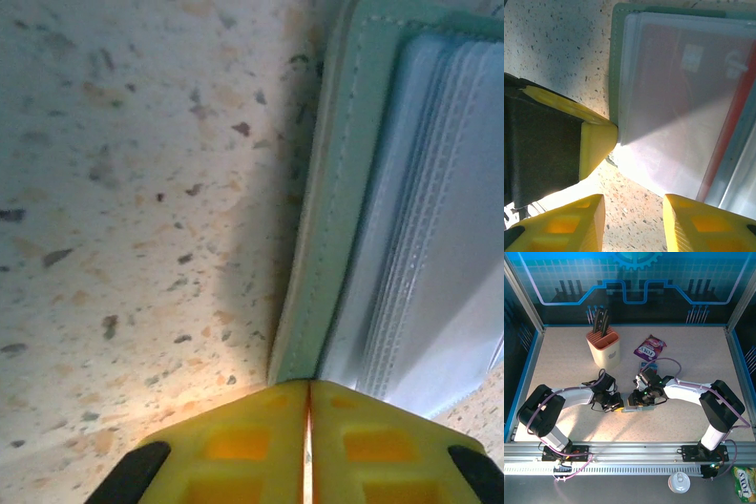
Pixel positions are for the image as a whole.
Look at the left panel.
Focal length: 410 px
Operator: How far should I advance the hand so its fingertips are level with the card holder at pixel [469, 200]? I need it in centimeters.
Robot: 0.6 centimeters forward.
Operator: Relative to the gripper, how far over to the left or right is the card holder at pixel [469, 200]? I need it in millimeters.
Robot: About 30 millimeters right, I think.
